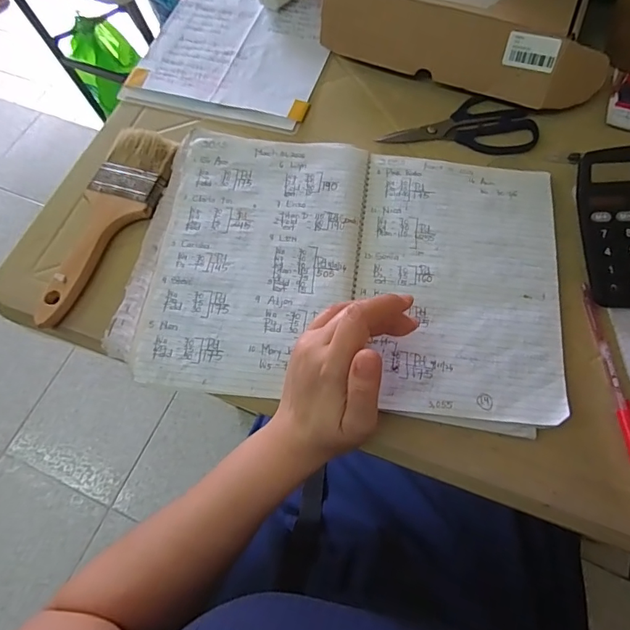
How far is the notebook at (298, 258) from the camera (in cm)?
41.4
